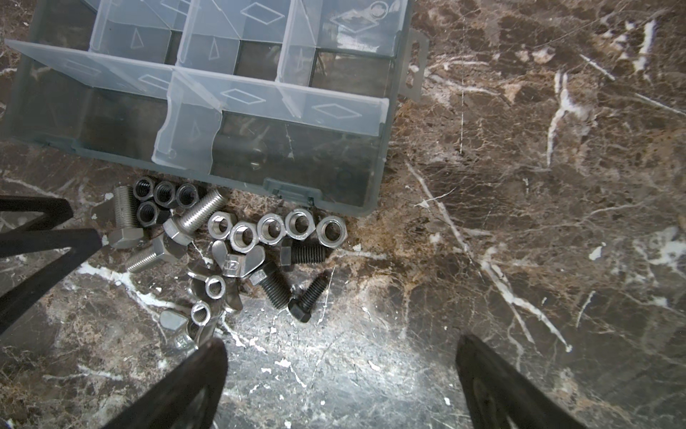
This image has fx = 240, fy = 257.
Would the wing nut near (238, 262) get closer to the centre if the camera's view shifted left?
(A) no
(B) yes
B
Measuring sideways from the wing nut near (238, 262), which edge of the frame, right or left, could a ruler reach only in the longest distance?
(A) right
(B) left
A
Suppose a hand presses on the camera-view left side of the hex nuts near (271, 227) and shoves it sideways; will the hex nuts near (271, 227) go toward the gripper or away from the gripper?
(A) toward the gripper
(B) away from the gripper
A
